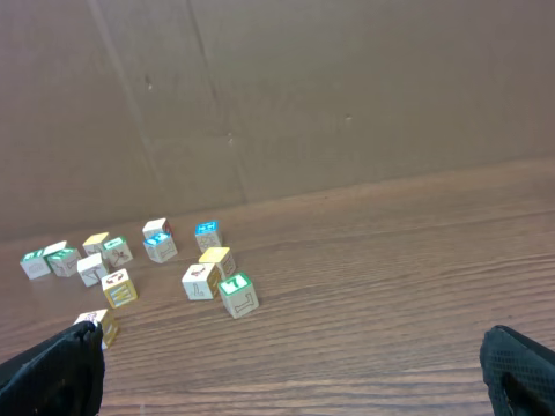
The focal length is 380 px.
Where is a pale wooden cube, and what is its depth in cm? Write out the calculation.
Location: (235, 288)
Opposite edges: (229, 279), (248, 312)
Apparent span = sqrt((248 - 229)^2 + (312 - 279)^2) = 38 px
Physical span ≈ 4.0 cm
Depth = focal length * physical span / apparent span = 380 * 4.0 / 38 = 40.0 cm
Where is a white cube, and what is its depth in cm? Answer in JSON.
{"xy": [91, 266], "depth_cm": 49.7}
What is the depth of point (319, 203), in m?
0.59
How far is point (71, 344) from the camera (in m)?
0.08
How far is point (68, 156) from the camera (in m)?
0.65
